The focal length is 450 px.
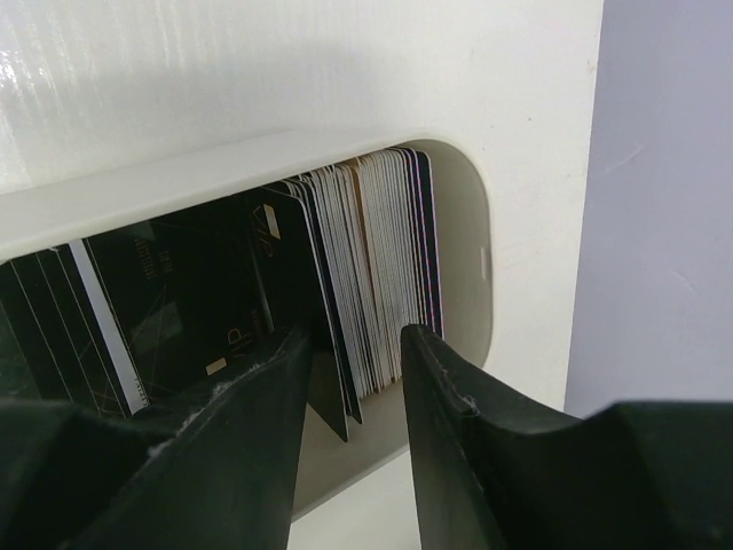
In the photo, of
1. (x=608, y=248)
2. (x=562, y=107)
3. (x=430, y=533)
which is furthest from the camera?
(x=608, y=248)

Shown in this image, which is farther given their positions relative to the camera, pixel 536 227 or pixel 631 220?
pixel 631 220

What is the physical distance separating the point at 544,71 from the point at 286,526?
259 millimetres

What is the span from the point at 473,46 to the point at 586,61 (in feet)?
0.323

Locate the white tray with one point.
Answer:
(229, 172)

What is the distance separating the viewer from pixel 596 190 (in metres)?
0.343

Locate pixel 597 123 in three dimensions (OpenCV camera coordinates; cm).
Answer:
(17.1, -10.8, 32.6)

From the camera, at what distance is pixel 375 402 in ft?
0.530

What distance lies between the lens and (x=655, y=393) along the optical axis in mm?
354

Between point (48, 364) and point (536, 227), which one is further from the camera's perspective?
point (536, 227)

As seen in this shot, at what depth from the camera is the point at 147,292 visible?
15.7cm

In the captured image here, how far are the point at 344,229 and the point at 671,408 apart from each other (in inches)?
4.02

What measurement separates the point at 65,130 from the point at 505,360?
0.928 ft

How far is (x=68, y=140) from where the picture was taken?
0.467 feet

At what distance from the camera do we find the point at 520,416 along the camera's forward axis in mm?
68

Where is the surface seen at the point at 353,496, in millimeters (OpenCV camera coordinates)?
(-6, 135, 268)

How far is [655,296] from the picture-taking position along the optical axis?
0.330 meters

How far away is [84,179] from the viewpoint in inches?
5.62
